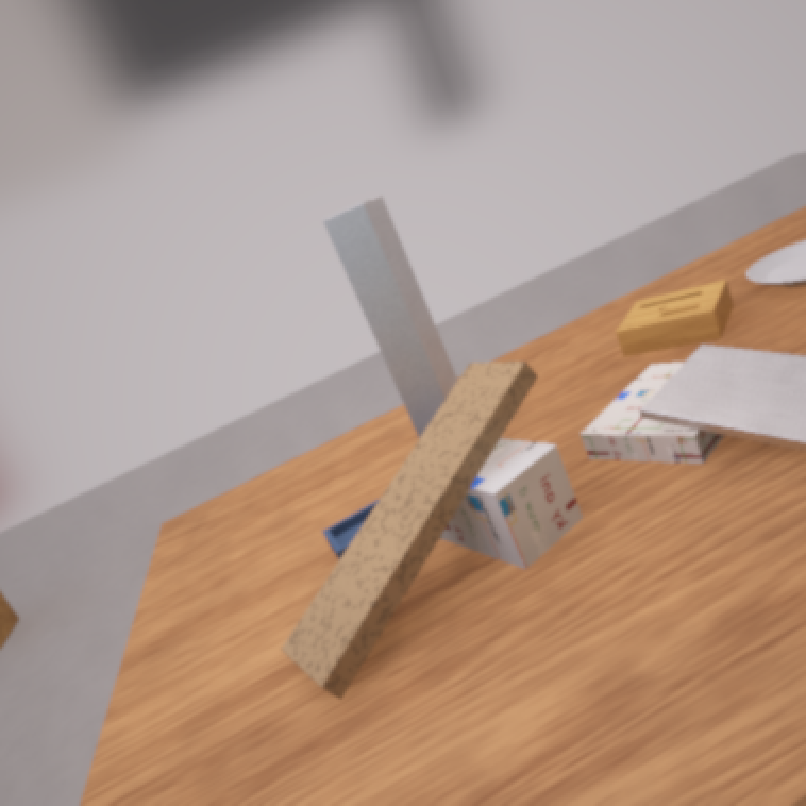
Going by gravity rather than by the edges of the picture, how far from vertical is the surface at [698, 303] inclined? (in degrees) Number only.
89
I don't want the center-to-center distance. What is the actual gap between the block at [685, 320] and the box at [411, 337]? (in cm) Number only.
15.5
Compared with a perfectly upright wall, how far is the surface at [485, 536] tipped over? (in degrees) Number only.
0
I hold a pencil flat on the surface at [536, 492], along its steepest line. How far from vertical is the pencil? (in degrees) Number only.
0
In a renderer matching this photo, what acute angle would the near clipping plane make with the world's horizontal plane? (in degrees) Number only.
74
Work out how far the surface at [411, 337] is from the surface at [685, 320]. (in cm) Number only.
24.9
